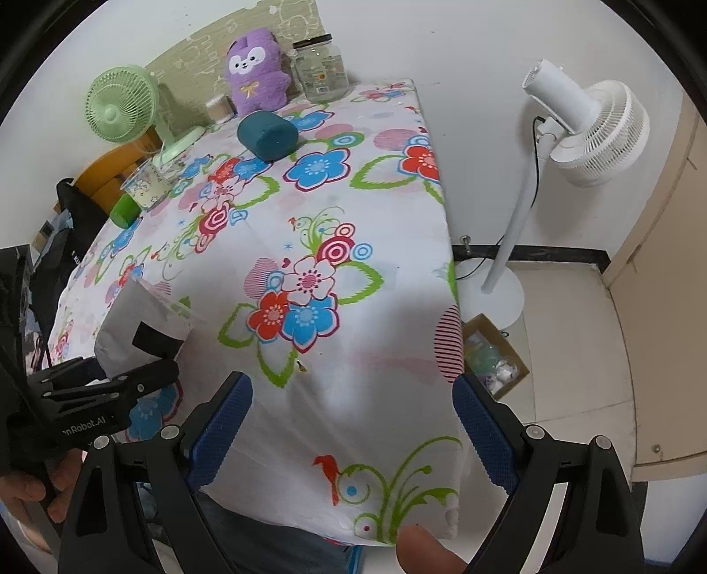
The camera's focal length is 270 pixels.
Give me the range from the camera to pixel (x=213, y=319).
About 7.9 inches.
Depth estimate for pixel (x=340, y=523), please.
About 4.5 inches.
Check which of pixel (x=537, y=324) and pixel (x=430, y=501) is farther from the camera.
Pixel (x=537, y=324).
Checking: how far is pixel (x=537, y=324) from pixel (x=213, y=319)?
About 40.4 inches.
